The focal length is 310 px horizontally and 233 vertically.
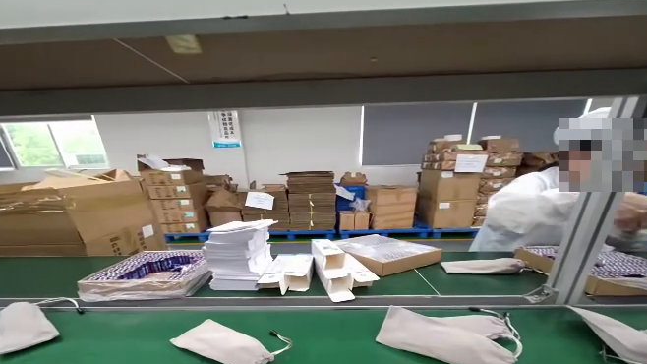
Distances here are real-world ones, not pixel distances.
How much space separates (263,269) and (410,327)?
360 mm

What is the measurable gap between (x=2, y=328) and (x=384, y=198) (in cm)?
312.7

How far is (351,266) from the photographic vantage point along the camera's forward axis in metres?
0.652

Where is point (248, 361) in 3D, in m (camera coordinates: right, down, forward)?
(-0.100, 0.310, 0.335)

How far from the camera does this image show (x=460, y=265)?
75.6 centimetres

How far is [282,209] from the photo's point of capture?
3.404m

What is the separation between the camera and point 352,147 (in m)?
4.593

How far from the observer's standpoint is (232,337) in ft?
1.231

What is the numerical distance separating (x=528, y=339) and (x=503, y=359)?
0.594 feet

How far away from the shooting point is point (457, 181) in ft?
11.225

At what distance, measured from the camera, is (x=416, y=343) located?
38.5cm

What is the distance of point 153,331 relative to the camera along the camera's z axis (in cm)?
44.2

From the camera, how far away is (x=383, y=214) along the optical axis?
3.328m

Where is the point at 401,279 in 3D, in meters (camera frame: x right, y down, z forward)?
(0.186, 0.300, 0.682)

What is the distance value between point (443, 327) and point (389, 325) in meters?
0.077

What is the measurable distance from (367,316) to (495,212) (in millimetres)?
516

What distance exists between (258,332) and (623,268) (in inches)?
32.10

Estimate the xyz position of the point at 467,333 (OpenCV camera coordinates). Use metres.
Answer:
(0.208, 0.278, 0.386)
